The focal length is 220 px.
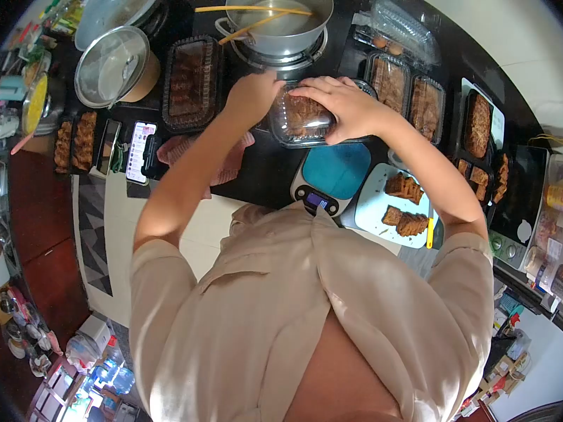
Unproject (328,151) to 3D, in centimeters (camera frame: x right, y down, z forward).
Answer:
(10.5, -13.5, 46.8)

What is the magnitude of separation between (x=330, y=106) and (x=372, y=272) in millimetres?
251

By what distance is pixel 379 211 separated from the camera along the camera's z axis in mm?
539

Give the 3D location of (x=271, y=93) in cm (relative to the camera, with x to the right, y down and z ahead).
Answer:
(-1.7, -19.3, 31.9)

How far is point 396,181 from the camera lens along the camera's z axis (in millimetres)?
490

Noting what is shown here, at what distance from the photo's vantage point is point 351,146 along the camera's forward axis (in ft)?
1.517

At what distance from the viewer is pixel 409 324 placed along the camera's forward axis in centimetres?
16.7

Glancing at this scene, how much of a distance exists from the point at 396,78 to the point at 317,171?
0.332 metres

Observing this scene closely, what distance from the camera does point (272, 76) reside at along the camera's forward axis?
1.024 feet

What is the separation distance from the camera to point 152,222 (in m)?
0.258

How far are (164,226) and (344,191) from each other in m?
0.399

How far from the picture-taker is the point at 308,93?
30.6 centimetres

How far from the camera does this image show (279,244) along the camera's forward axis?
254 millimetres

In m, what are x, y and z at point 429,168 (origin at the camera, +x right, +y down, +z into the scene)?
(0.211, -0.062, 0.253)

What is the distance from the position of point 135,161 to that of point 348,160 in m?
0.550

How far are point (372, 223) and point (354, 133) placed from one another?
1.025ft

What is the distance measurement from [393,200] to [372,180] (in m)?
0.089

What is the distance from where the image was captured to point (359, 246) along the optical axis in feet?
0.836
